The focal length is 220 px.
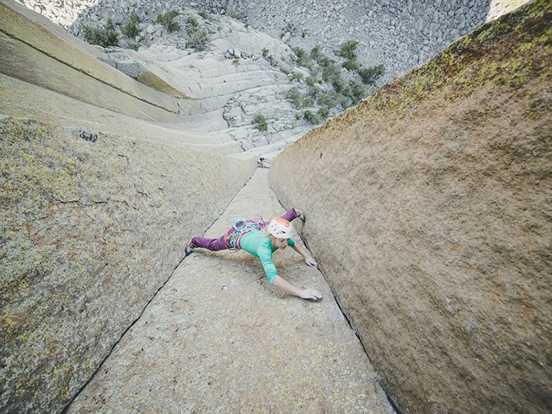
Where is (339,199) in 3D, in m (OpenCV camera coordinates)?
(0.77, -0.10, 2.65)

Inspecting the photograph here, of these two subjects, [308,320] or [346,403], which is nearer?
[346,403]

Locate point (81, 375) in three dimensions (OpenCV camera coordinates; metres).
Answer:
(-1.44, 1.24, 1.62)

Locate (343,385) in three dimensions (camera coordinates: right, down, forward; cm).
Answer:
(51, 134, 163)

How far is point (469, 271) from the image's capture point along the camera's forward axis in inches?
47.6

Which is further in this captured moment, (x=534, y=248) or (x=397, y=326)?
(x=397, y=326)

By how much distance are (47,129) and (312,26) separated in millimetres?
50991

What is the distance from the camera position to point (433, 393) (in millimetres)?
1298

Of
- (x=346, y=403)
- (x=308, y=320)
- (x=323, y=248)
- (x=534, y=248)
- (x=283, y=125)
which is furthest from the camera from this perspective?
(x=283, y=125)

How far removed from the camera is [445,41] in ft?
130

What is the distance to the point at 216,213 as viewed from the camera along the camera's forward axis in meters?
4.62

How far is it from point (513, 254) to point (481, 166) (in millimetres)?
482

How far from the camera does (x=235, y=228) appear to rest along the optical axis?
316cm

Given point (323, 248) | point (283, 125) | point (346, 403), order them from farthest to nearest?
point (283, 125) → point (323, 248) → point (346, 403)

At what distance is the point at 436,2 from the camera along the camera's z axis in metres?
41.4

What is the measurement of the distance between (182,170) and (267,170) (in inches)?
361

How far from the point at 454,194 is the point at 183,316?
2458 mm

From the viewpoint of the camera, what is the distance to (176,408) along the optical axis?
58.9 inches

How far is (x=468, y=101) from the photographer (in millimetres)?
1289

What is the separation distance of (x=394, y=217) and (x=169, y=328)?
2.23 meters

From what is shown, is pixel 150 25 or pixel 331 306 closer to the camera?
pixel 331 306

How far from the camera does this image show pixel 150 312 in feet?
7.17

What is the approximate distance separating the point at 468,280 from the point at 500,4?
3.16 meters
